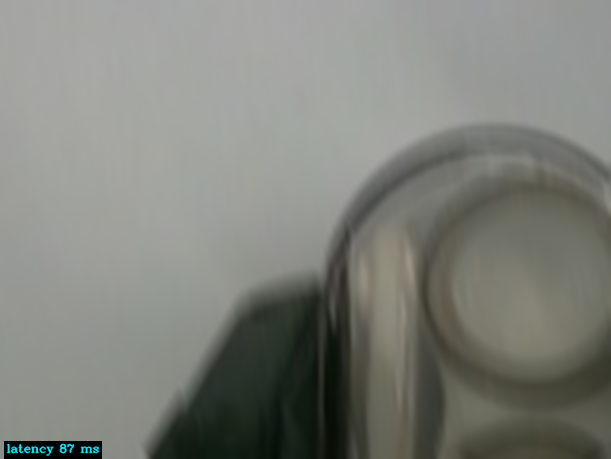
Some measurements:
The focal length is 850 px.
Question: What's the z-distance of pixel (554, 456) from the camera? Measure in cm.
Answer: around 7.6 cm

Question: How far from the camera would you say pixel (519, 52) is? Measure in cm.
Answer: around 13.5 cm

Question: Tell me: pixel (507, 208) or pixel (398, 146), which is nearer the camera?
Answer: pixel (507, 208)

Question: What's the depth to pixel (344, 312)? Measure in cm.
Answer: around 8.9 cm

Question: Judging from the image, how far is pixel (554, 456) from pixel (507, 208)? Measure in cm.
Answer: around 2.5 cm

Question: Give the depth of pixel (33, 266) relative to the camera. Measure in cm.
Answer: around 14.2 cm

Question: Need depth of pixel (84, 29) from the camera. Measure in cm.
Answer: around 14.8 cm

